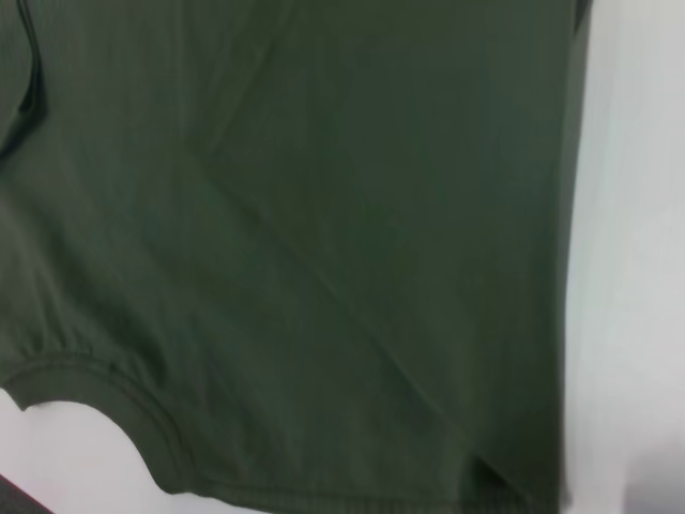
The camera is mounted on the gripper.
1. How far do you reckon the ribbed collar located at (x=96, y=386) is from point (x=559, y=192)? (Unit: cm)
26.9 centimeters
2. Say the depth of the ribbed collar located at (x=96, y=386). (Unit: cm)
35.8 centimeters
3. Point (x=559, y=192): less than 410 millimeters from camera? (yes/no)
Yes
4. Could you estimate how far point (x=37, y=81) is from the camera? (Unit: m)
0.400 meters
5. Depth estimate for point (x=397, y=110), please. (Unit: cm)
24.6 centimeters
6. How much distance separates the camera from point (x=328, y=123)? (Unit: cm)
26.5 centimeters
